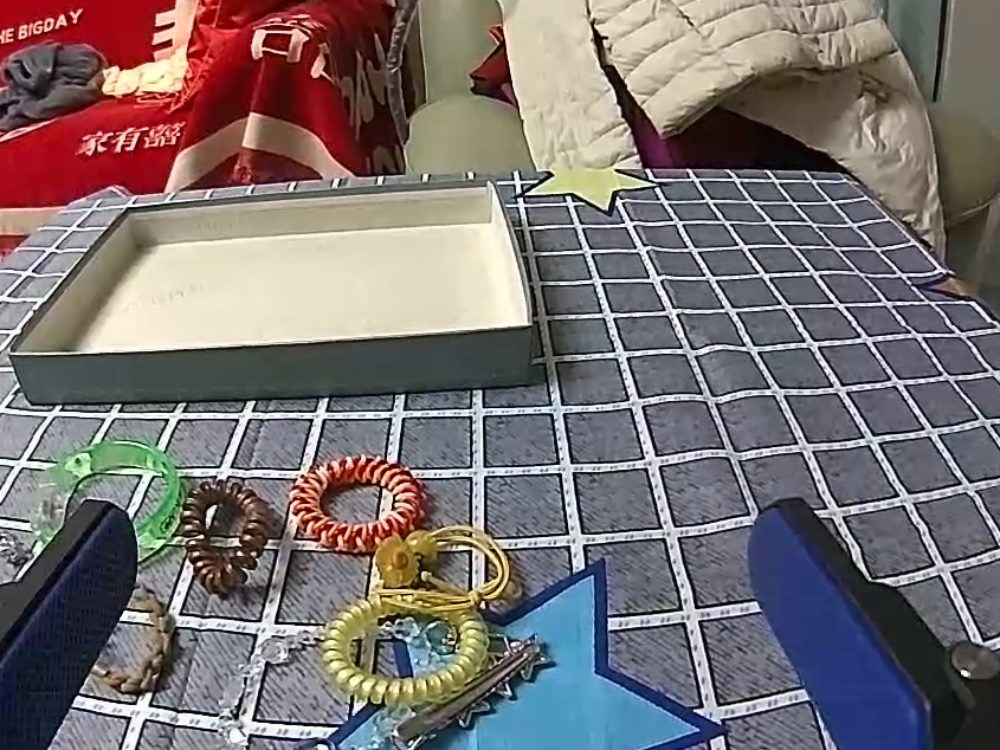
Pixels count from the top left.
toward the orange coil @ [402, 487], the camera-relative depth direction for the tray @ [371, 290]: closer
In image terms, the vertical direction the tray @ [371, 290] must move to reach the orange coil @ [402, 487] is down.
